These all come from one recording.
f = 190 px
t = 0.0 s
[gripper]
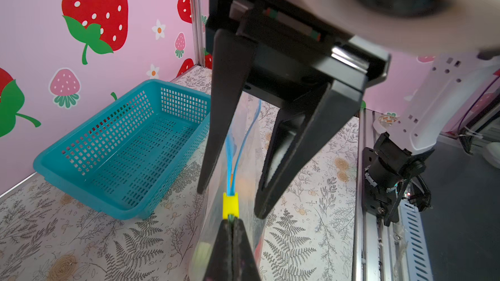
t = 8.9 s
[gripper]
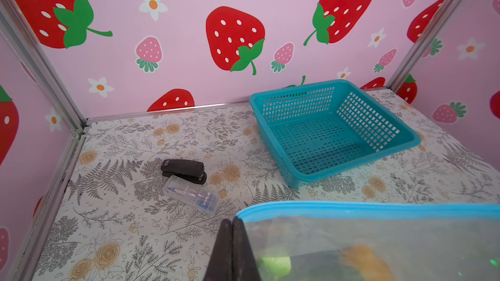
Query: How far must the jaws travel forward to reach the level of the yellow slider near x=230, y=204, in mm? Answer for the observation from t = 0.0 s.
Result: Roughly 7 millimeters.
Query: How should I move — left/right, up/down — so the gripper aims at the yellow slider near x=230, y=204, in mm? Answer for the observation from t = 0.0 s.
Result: Needs 0 millimeters left and 9 millimeters up to point at the yellow slider near x=230, y=204.
